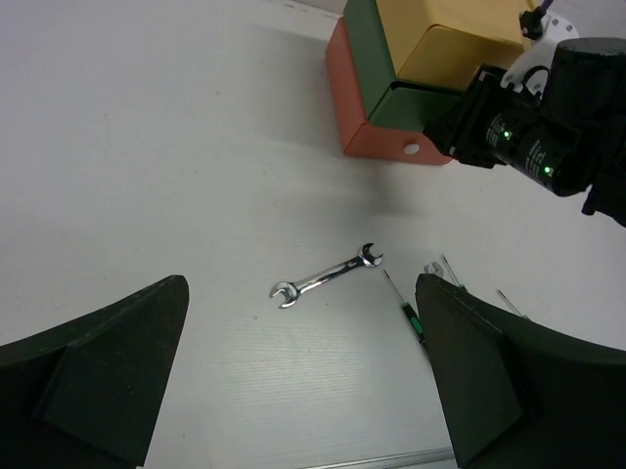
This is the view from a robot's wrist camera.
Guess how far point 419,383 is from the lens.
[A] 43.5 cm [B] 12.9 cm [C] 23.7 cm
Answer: A
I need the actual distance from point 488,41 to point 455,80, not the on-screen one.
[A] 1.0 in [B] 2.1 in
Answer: B
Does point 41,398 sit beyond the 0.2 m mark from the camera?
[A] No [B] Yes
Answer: A
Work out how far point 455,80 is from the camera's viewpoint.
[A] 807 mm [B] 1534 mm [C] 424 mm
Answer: C
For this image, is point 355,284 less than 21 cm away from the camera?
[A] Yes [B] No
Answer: B
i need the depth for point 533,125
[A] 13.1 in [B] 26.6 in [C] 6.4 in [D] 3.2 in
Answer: A
